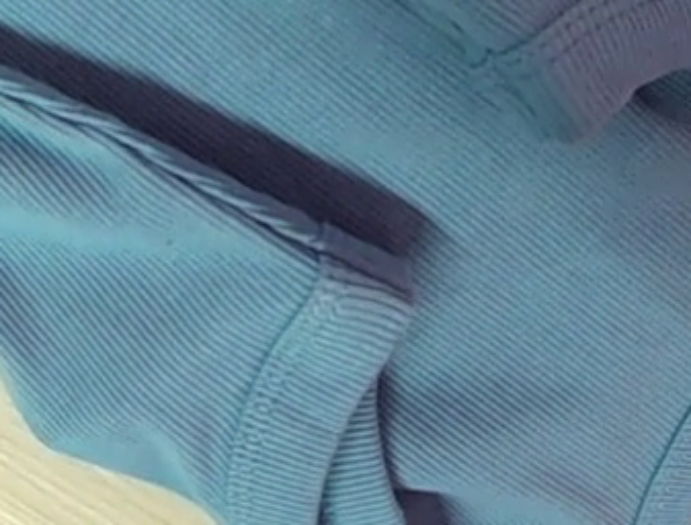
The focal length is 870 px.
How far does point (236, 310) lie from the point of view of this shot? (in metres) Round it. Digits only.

0.17

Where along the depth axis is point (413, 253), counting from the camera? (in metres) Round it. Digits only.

0.17

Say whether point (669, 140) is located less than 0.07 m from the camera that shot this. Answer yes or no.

no

